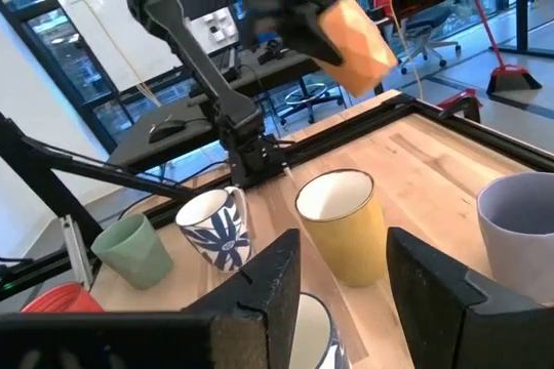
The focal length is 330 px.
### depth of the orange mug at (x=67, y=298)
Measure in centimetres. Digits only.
42.0

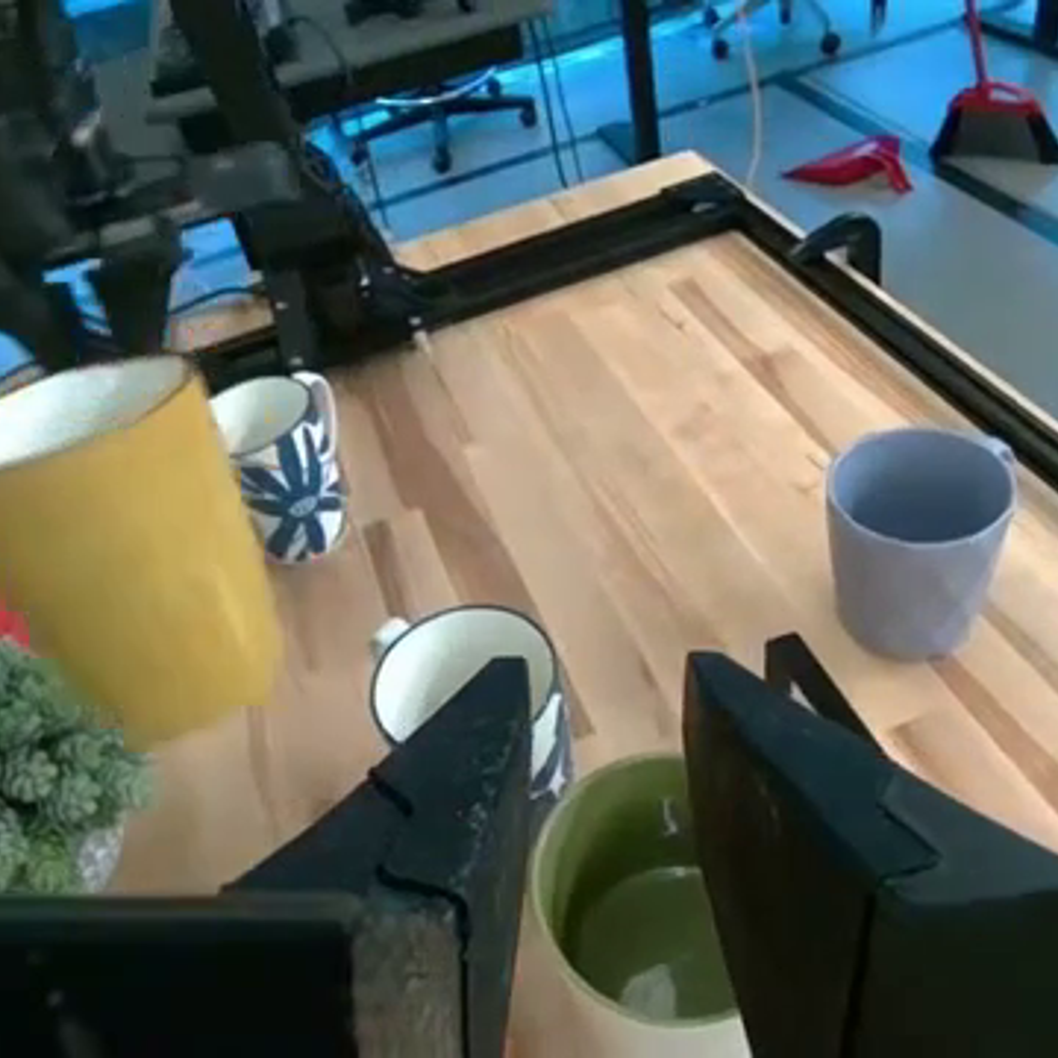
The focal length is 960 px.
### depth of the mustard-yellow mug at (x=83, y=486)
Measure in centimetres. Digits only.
28.6

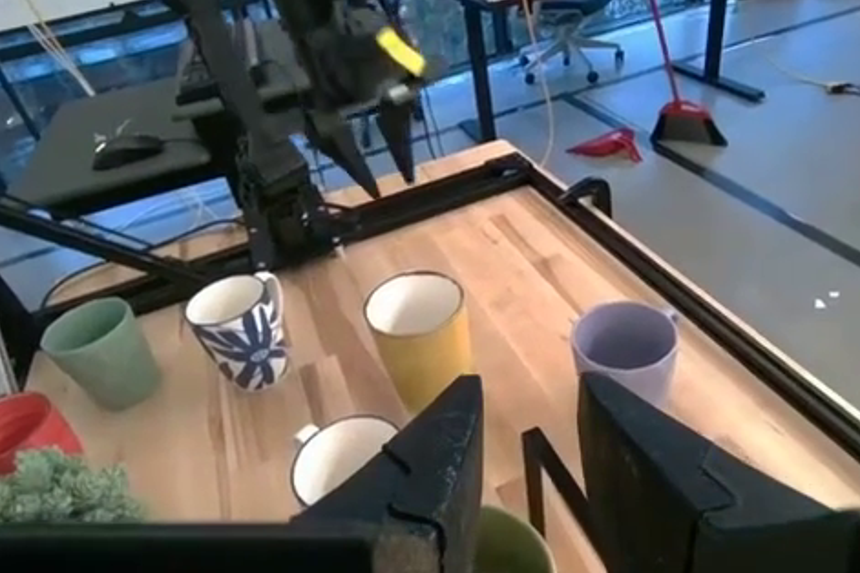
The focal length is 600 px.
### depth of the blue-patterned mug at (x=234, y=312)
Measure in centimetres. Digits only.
63.1

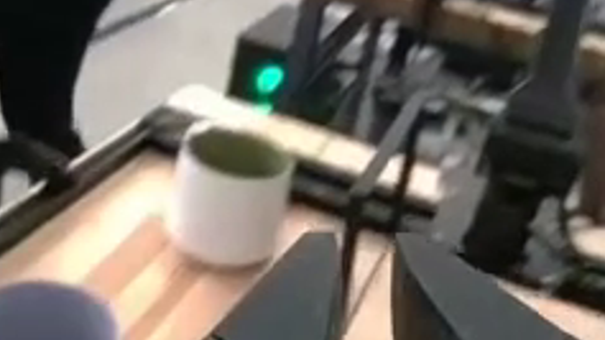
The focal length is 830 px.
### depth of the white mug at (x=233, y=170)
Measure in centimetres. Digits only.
72.7

